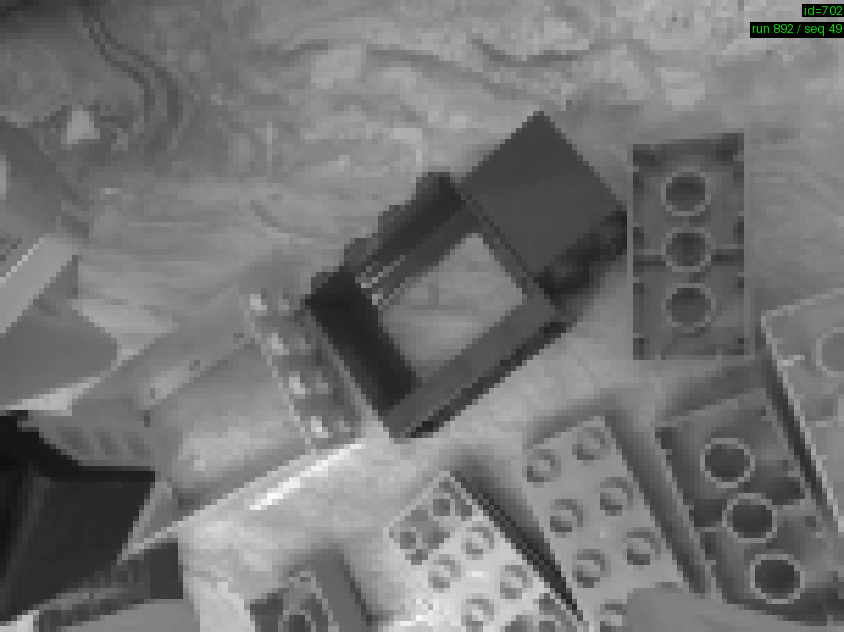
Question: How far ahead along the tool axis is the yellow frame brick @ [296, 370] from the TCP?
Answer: 14.5 cm

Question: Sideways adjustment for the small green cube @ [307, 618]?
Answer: left 3.3 cm

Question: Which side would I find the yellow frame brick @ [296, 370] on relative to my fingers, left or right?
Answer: left

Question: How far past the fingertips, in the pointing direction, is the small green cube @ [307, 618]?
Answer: 10.9 cm

